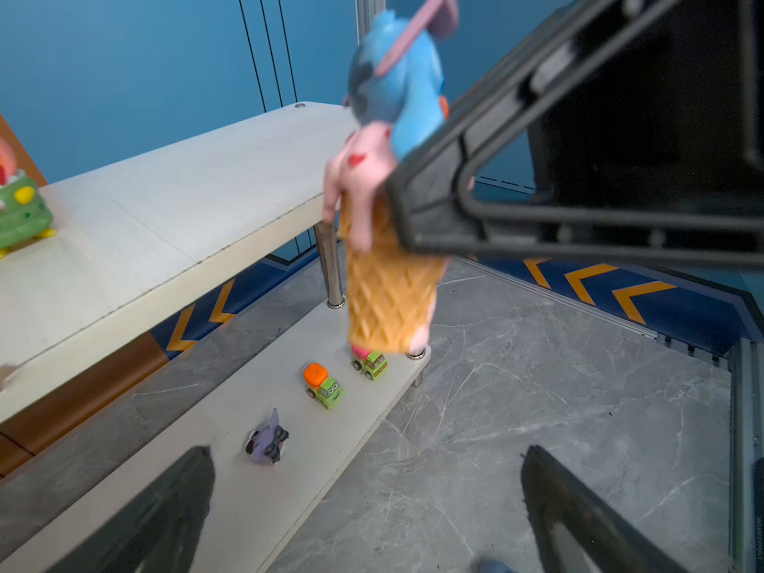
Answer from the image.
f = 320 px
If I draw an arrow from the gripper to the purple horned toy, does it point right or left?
left

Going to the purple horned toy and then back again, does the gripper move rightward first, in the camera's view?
no

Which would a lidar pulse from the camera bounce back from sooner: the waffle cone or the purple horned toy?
the waffle cone

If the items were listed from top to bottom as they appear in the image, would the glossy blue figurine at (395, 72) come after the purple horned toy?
no

